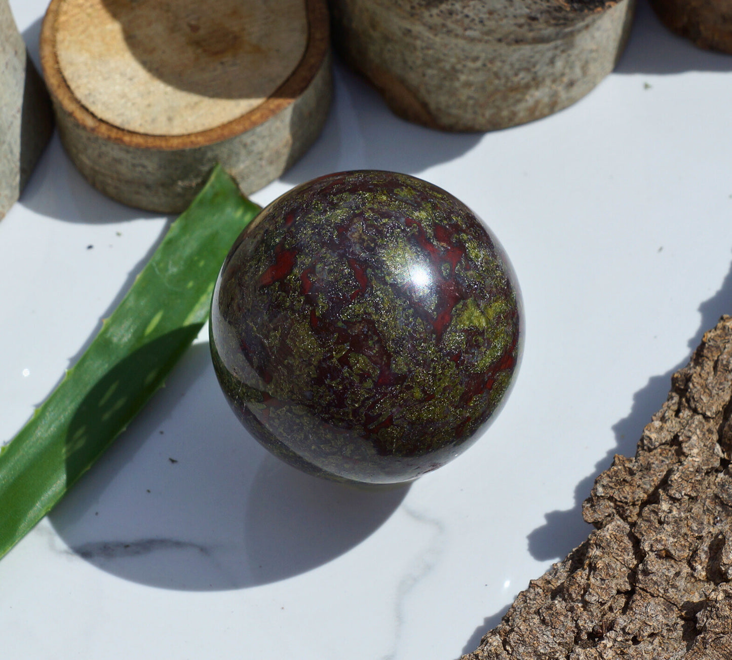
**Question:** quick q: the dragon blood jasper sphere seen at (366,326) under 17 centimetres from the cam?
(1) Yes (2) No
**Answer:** 2

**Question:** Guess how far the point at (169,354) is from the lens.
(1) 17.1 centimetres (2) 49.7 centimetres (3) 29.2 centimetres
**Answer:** 3

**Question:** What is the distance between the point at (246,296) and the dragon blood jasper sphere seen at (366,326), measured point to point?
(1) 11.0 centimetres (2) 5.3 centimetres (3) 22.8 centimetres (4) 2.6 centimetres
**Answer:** 4

